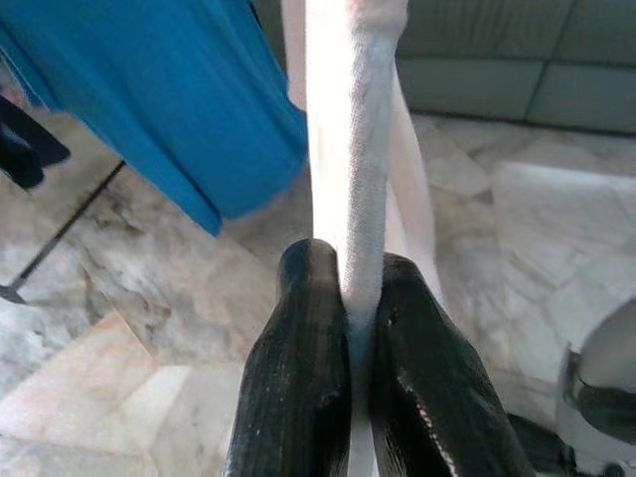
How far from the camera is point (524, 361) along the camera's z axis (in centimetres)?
76.1

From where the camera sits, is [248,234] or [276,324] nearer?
[276,324]

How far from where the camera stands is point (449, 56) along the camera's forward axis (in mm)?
981

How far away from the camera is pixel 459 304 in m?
0.84

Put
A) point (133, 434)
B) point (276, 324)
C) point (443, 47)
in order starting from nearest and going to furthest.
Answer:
point (276, 324) < point (133, 434) < point (443, 47)

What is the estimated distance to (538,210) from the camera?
0.96m

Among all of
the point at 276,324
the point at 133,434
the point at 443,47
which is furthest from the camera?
the point at 443,47

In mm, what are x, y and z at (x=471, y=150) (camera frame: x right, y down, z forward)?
(425, -245, 1115)

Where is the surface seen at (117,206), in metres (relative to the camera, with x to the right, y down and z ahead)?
(-0.589, -0.091, 1.148)

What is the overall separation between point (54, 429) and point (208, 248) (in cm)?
48.9

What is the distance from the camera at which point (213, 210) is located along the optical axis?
978 millimetres

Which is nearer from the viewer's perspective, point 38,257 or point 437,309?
point 437,309

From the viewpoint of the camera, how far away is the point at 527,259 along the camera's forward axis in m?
0.89

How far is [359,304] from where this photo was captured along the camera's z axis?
68 millimetres

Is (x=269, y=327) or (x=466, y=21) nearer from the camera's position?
(x=269, y=327)

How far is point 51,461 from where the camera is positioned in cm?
76.1

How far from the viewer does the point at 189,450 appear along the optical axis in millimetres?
741

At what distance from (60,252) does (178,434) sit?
628mm

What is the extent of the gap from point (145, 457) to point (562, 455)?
720 mm

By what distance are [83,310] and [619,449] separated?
103.1 centimetres

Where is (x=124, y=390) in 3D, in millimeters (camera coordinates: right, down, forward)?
(-409, 318, 824)

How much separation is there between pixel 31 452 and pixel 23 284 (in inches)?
16.33

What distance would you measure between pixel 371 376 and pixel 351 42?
5.6cm
